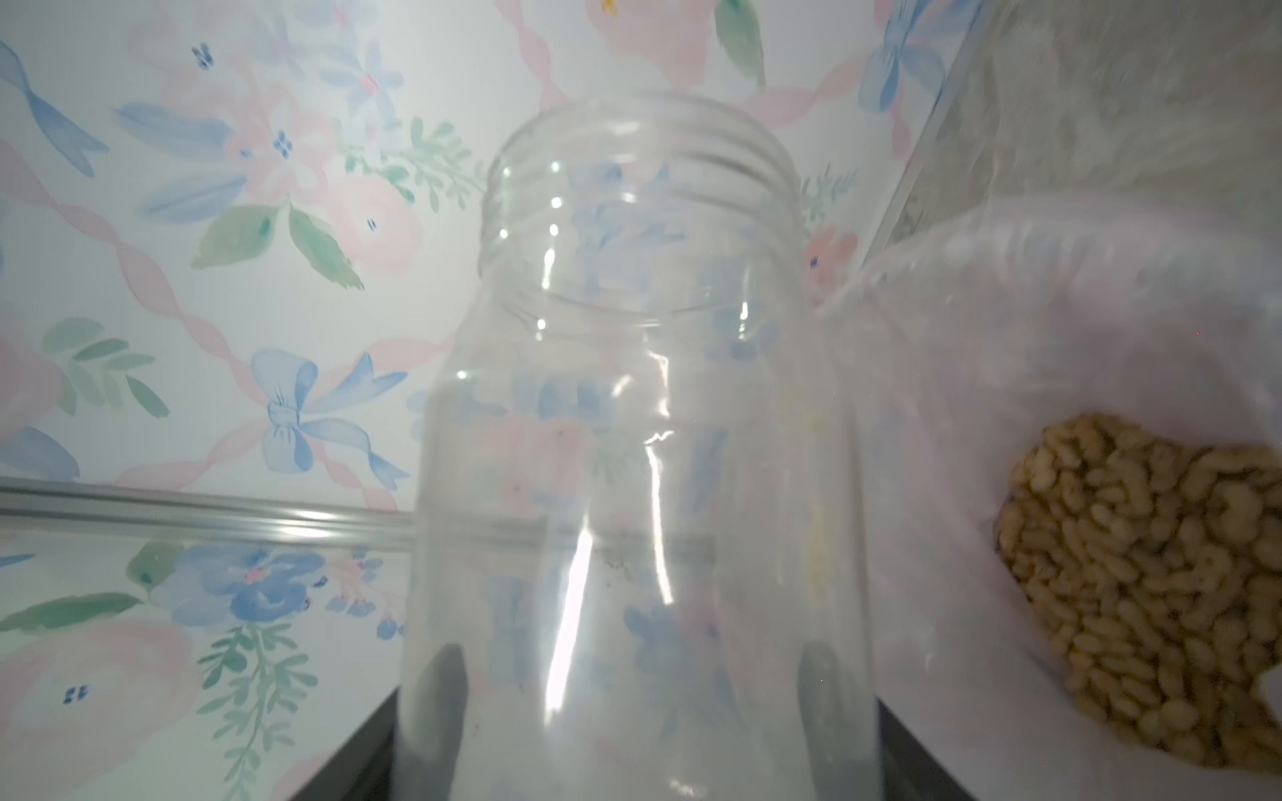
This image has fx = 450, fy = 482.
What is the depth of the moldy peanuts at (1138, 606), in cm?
29.2
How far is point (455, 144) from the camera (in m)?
0.449
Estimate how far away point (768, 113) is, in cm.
50.8
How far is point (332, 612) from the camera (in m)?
0.473
